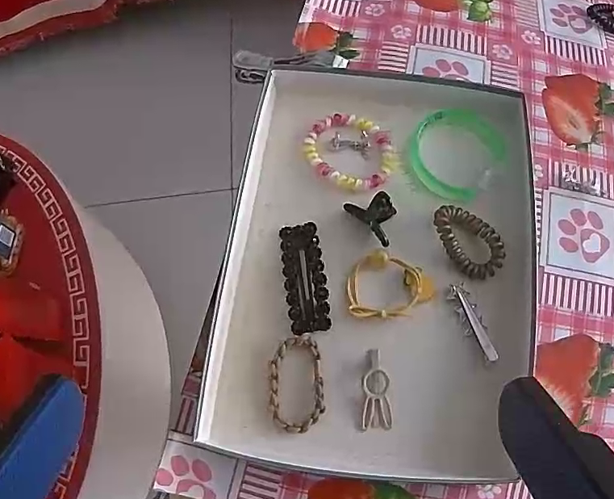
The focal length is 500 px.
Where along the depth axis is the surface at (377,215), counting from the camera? About 35.0 cm from the camera.
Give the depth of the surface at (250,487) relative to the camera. About 31.3 cm from the camera.
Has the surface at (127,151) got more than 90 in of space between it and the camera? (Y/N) N
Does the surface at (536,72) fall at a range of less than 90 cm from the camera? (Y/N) Y
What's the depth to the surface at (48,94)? Depth: 112.2 cm.
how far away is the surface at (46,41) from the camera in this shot Approximately 117.7 cm.
